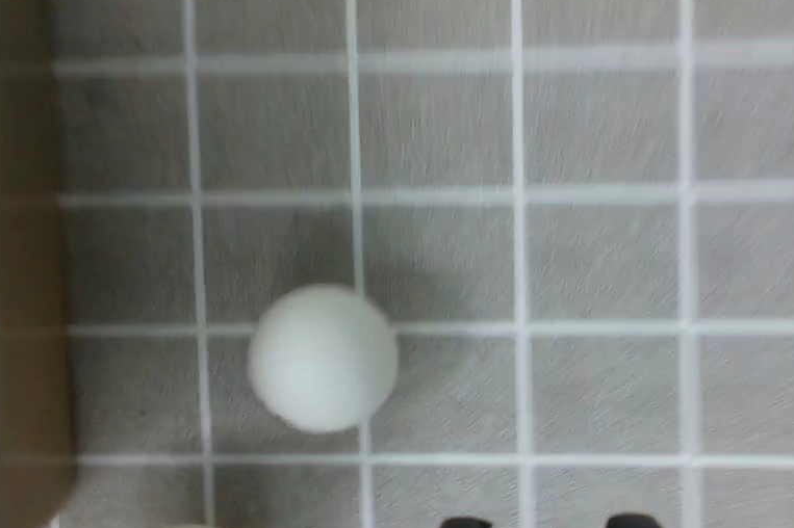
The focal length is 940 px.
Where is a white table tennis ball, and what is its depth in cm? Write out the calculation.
Position in the image: (323, 355)
Opposite edges: (264, 314), (383, 402)
Apparent size = sqrt((383 - 264)^2 + (402 - 314)^2) = 148 px
Actual size: about 3.9 cm
Distance = focal length * actual size / apparent size = 940 * 3.9 / 148 = 24.8 cm
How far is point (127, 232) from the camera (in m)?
0.284
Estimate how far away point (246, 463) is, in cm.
28.6
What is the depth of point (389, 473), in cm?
28.3
